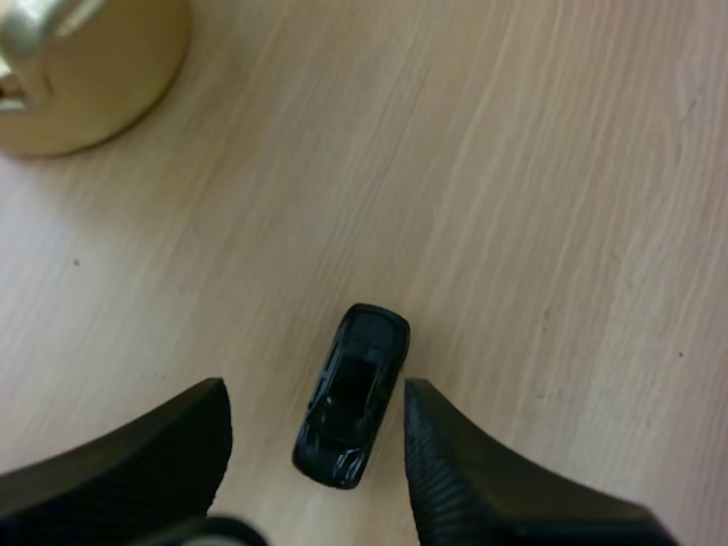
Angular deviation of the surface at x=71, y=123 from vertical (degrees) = 12 deg
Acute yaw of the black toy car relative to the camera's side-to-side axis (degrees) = 69 deg
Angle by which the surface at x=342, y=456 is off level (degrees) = 8 deg
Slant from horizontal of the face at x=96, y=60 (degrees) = 73 deg
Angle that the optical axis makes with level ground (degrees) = 77 deg
